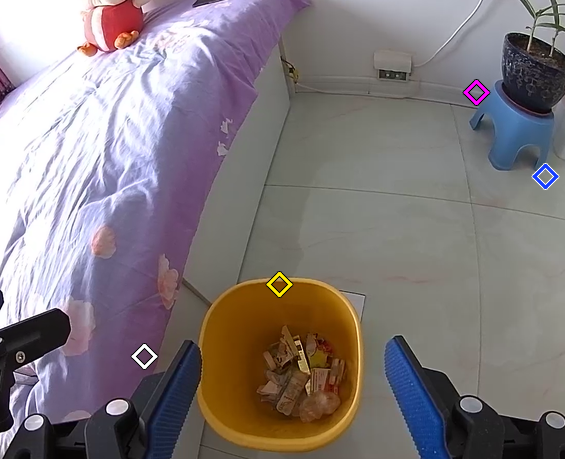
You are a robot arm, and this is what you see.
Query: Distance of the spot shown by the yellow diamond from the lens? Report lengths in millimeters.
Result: 425
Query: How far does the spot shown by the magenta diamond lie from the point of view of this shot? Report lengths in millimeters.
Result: 1016
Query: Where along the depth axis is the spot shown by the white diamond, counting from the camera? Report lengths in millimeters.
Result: 372
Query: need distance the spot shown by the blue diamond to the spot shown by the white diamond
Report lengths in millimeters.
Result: 1288
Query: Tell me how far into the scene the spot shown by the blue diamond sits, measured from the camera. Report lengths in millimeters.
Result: 842
